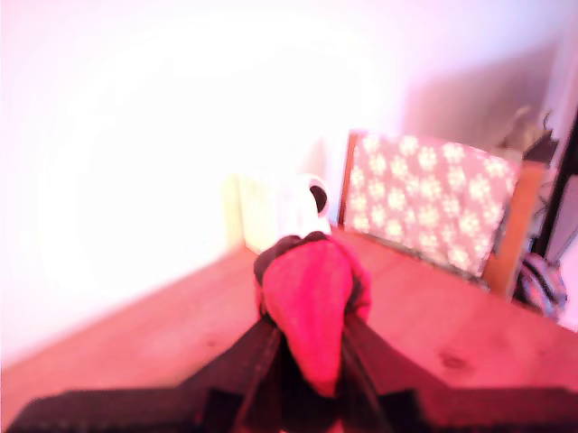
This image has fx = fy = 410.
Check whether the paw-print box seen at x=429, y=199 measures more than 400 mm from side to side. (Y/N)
N
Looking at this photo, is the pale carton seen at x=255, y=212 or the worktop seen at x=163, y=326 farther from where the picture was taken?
pale carton
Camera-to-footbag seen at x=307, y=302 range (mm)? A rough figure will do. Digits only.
101
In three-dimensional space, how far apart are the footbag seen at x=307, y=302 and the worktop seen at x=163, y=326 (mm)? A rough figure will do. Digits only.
514
